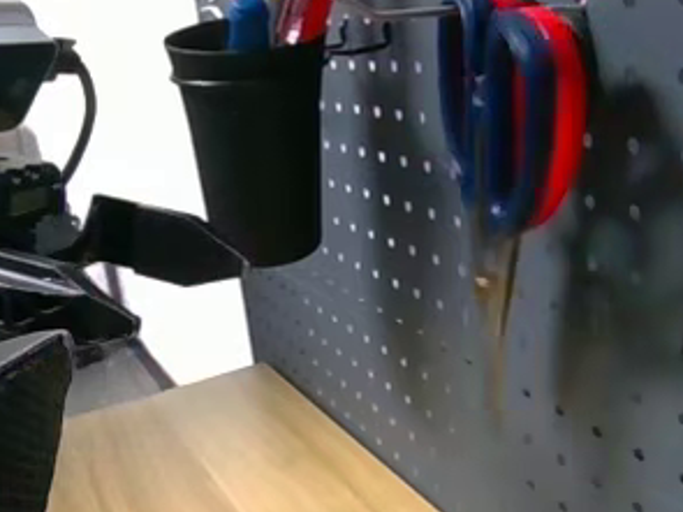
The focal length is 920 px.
Relative to the camera, the point at (172, 61) sits at a depth of 434 millimetres.
Of the pair the point at (596, 395) and the point at (410, 503), the one farther out is the point at (410, 503).
The straight-line distance between the point at (554, 96) and the point at (596, 395) is 125 millimetres.
